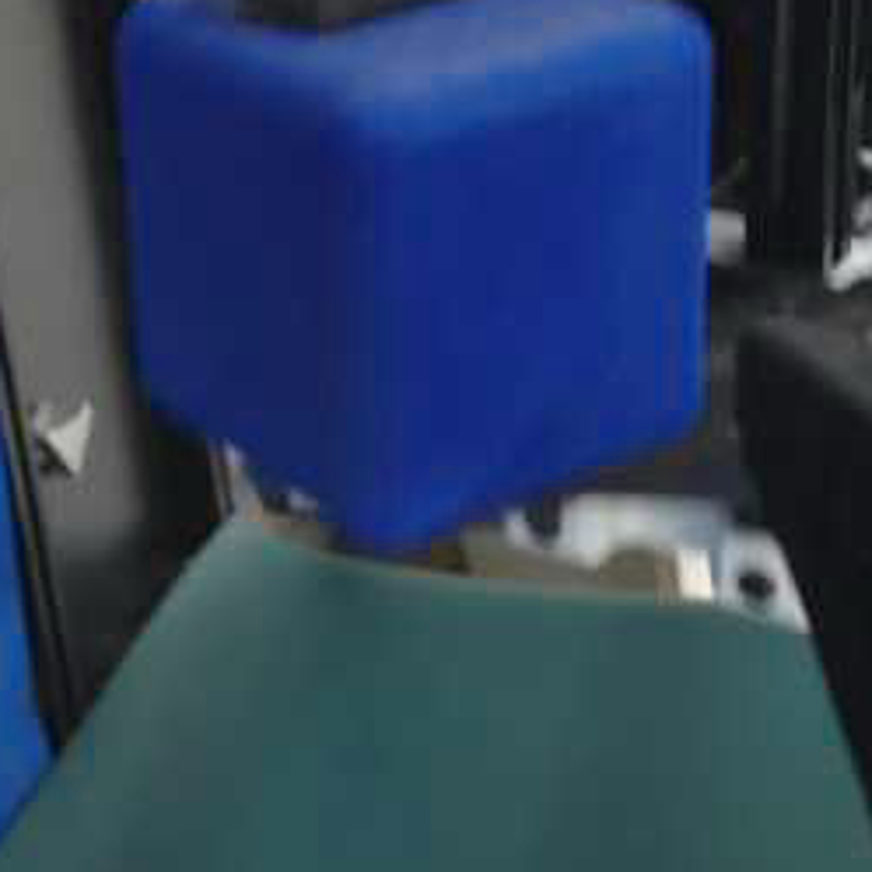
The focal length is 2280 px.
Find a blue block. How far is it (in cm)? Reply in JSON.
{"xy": [418, 225], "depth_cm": 17.6}
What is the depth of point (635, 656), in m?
0.867
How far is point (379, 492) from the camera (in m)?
0.181
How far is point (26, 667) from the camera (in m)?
0.766
